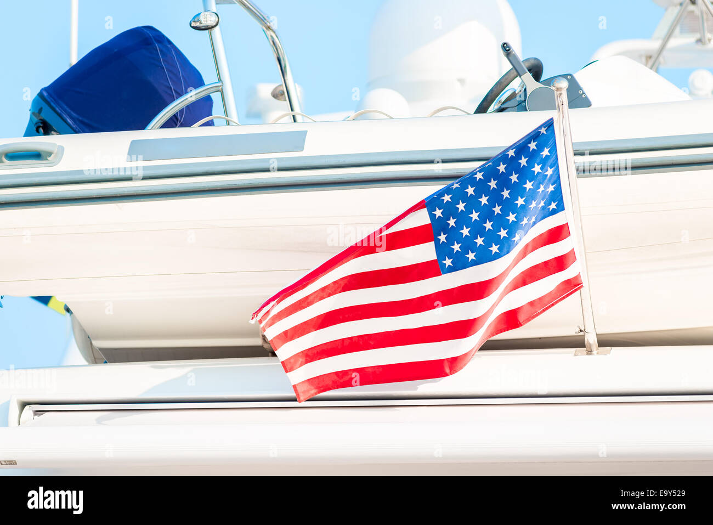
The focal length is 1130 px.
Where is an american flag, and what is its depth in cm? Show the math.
Pixel: (432, 278)
Edge pixels: (284, 366), (563, 201)
Apparent size = sqrt((563 - 284)^2 + (366 - 201)^2) = 324 px
Real size: about 104.1 cm
Distance from the camera = focal length * real size / apparent size = 1130 * 104.1 / 324 = 363.1 cm
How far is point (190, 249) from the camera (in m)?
4.013
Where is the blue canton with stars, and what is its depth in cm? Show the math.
Pixel: (497, 202)
Edge pixels: (437, 255), (555, 148)
Apparent size = sqrt((555 - 437)^2 + (255 - 148)^2) = 159 px
Real size: about 50.9 cm
Distance from the camera = focal length * real size / apparent size = 1130 * 50.9 / 159 = 361.7 cm
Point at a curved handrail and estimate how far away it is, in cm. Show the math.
Pixel: (183, 103)
Edge pixels: (144, 128), (221, 82)
Apparent size = sqrt((221 - 144)^2 + (128 - 82)^2) = 90 px
Real size: about 37.0 cm
Distance from the camera = focal length * real size / apparent size = 1130 * 37.0 / 90 = 464.6 cm
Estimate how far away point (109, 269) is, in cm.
404.3
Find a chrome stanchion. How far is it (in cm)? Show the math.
Pixel: (575, 215)
Edge pixels: (558, 80), (592, 354)
Apparent size = sqrt((592 - 558)^2 + (354 - 80)^2) = 276 px
Real size: about 90.0 cm
Distance from the camera = focal length * real size / apparent size = 1130 * 90.0 / 276 = 368.5 cm
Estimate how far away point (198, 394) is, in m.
3.779
